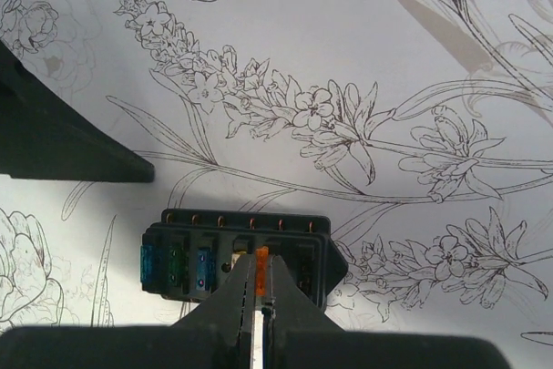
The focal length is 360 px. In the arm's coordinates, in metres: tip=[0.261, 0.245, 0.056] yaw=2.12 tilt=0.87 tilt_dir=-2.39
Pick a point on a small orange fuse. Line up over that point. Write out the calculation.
Small orange fuse: pixel (262, 252)
Where the gripper would land: (275, 251)
Gap right in the image ≈ 0.005 m (as if seen from straight overhead; perspective puts the point's pixel left of the landing spot)
Gap up in the image ≈ 0.005 m
Image right, in the arm's axes = (cos(yaw), sin(yaw)) = (cos(2.12), sin(2.12)) = (-0.522, 0.853)
Image up, in the arm's axes = (-sin(yaw), cos(yaw)) = (-0.853, -0.522)
Move = gap right · image right + gap up · image up = 0.005 · (-0.522, 0.853) + 0.005 · (-0.853, -0.522) = (-0.007, 0.002) m
New position = tip + move = (0.261, 0.245) + (-0.007, 0.002) = (0.254, 0.247) m
Distance to move = √((-0.007)² + 0.002²) = 0.007 m
Lined up already (within 0.02 m)? 0.007 < 0.02, so yes
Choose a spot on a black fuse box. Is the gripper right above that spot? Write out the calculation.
Black fuse box: pixel (191, 250)
Where the gripper would land: (275, 251)
Gap right in the image ≈ -0.037 m
Gap up in the image ≈ 0.003 m
Image right, in the arm's axes = (cos(yaw), sin(yaw)) = (cos(2.12), sin(2.12)) = (-0.522, 0.853)
Image up, in the arm's axes = (-sin(yaw), cos(yaw)) = (-0.853, -0.522)
Move = gap right · image right + gap up · image up = -0.037 · (-0.522, 0.853) + 0.003 · (-0.853, -0.522) = (0.017, -0.033) m
New position = tip + move = (0.261, 0.245) + (0.017, -0.033) = (0.278, 0.212) m
Distance to move = √(0.017² + (-0.033)²) = 0.037 m
Lined up (within 0.02 m)? 0.037 ≥ 0.02, so no
